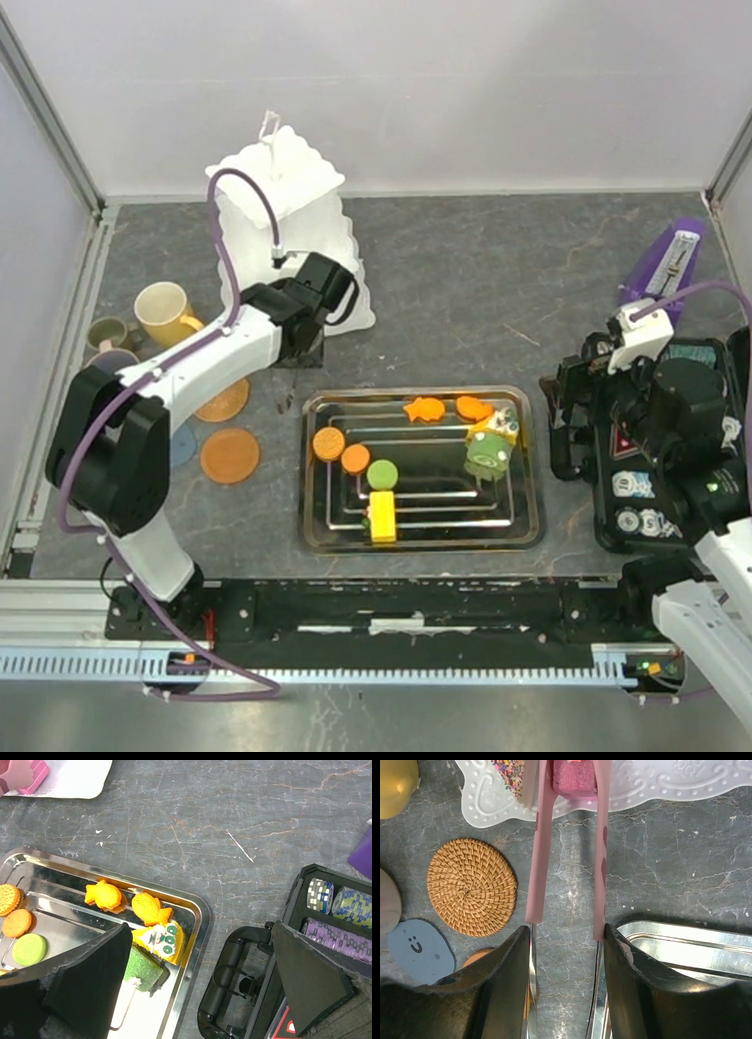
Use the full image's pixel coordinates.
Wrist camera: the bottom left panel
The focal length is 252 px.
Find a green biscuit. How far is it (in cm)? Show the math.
Pixel: (30, 949)
Endpoints: (12, 950), (47, 950)
Span in the image = 47 - 12 = 35 px
Actual span: about 4.8 cm
Distance from the camera = focal length * actual span / span in the image = 252 * 4.8 / 35 = 34.6 cm
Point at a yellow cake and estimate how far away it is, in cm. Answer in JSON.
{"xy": [159, 937], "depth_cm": 29.9}
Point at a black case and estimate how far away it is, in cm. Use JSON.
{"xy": [237, 963], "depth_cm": 30.4}
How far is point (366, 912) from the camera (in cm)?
26.8
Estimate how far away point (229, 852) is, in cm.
37.9
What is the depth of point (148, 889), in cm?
35.5
